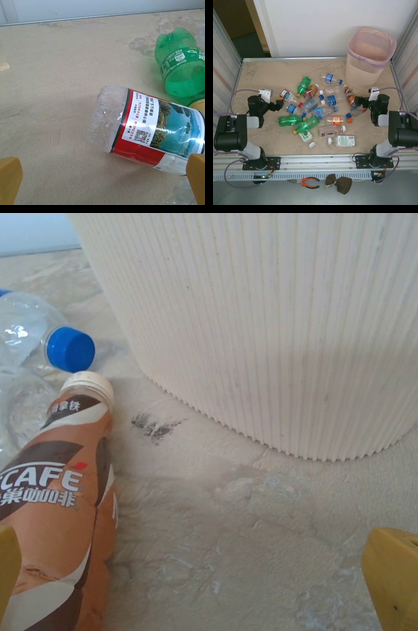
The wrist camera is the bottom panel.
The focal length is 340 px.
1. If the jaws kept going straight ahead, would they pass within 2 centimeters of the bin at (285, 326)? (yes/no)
No
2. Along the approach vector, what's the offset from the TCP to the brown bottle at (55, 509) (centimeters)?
2.6 centimeters from the fingertips.
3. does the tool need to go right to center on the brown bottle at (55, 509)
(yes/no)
No
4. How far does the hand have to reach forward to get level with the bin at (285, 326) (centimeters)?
5.2 centimeters in the pointing direction.
